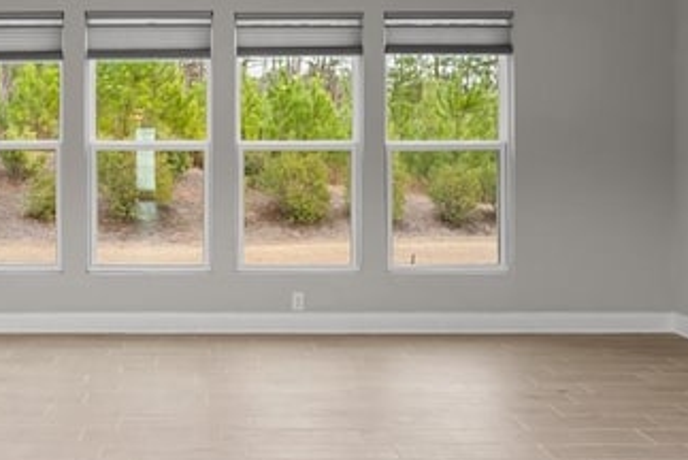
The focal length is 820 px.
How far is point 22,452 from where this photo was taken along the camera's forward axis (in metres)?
3.34

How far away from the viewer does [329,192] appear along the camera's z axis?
19.5 feet

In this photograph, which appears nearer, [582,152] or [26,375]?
[26,375]

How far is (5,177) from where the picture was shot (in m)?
5.58

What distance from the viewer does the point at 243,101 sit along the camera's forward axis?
577cm

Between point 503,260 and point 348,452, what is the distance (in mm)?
2903

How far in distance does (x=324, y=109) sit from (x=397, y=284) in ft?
4.36

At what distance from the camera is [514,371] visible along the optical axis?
500cm

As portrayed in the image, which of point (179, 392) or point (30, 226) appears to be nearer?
point (179, 392)

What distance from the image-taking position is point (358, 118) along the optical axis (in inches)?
231

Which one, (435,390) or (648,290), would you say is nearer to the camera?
(435,390)

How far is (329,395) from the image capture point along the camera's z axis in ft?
14.3

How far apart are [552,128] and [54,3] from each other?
3.60 metres

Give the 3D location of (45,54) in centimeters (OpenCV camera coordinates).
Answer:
(-208, -123, 547)

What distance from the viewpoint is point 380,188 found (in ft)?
19.4

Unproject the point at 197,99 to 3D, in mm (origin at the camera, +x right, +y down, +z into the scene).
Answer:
(-1039, -927, 5714)

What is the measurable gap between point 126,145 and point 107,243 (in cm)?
71

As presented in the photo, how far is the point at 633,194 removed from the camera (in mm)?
6157

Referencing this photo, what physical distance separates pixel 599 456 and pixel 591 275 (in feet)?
8.84

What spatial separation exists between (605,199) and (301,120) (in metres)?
2.19

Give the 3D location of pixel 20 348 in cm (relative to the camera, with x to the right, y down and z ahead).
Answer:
(-207, 77, 512)
